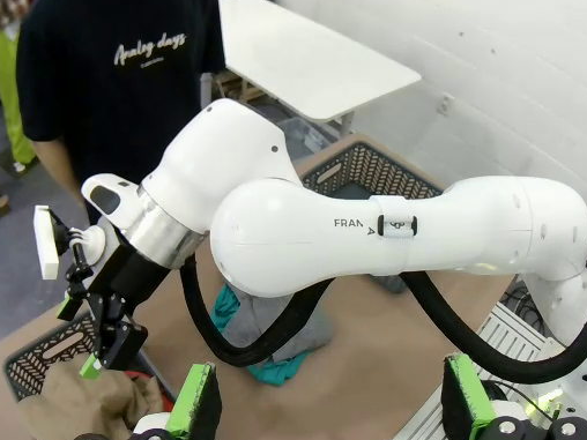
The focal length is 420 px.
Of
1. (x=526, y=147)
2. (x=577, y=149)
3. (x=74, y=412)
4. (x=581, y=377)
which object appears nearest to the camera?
(x=74, y=412)

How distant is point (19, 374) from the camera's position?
1.755ft

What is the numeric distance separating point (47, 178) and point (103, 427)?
6.941ft

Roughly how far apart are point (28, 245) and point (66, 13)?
1.63m

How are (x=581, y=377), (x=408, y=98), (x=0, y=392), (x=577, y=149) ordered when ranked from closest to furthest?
(x=0, y=392) → (x=581, y=377) → (x=577, y=149) → (x=408, y=98)

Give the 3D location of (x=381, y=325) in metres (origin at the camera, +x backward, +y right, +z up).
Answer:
(-0.769, 0.166, -0.200)

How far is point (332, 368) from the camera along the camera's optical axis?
0.70 metres

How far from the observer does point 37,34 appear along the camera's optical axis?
0.57 metres

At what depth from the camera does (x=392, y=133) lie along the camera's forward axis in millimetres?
2344

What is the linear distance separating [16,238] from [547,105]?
2.62 metres

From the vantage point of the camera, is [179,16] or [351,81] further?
[351,81]

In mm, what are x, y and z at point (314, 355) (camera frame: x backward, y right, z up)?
(-716, 36, -239)

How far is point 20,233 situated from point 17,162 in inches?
22.41

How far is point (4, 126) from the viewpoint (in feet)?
7.97

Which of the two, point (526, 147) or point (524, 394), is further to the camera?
point (526, 147)

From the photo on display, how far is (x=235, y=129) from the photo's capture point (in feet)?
1.25

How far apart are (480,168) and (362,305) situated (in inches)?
59.94

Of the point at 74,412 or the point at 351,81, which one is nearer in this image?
the point at 74,412

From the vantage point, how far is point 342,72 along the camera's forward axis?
4.696 feet

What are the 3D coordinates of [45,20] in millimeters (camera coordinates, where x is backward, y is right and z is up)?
(-562, -422, 331)

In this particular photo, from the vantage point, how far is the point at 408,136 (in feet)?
7.42

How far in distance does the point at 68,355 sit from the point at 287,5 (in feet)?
8.07

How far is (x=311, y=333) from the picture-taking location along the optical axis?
0.70 meters
